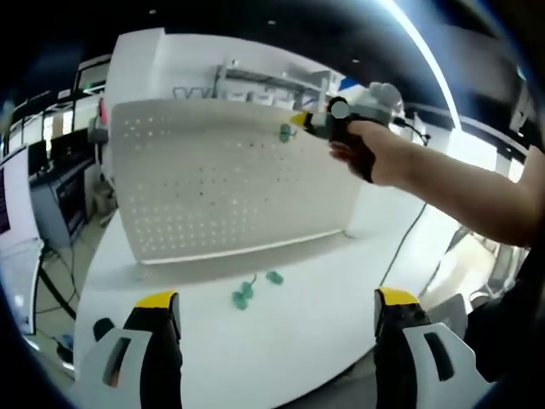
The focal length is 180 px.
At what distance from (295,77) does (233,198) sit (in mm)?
3141

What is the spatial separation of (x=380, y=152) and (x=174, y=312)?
25.3 cm

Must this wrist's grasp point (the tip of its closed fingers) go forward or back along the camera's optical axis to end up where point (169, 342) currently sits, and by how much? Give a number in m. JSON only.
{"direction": "back", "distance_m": 0.069}

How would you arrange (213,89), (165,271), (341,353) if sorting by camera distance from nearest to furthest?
(341,353) → (165,271) → (213,89)

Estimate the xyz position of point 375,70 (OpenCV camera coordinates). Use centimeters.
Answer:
(190.8, -261.7, 227.8)

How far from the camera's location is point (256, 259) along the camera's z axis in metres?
0.46

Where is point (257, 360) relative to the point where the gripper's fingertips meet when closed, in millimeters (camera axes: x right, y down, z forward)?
(-27, 203, 100)

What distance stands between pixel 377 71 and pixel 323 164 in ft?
11.77

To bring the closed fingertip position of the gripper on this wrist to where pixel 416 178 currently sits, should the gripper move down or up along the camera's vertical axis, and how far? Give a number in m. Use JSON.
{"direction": "up", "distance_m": 0.084}

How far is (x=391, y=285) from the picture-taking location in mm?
409

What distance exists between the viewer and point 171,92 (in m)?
1.89

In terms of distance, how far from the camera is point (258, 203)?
17.01 inches

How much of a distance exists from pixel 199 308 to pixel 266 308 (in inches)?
5.39

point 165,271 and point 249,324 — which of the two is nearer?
point 249,324

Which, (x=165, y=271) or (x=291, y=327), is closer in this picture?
(x=291, y=327)

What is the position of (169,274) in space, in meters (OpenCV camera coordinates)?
(-0.247, 0.155, 0.353)

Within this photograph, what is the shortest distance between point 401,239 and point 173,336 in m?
0.86

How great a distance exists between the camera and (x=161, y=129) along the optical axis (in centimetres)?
25.9

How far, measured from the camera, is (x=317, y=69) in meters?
2.59

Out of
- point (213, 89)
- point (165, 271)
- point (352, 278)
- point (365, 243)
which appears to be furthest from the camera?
point (213, 89)

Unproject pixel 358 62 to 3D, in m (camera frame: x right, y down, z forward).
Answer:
(1.492, -2.627, 2.213)

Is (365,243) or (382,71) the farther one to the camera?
(382,71)

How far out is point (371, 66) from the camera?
7.239ft

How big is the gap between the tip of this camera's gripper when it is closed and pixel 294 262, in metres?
0.37

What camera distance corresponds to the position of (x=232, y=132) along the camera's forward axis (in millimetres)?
328

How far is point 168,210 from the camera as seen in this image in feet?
1.10

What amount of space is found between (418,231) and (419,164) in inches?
34.61
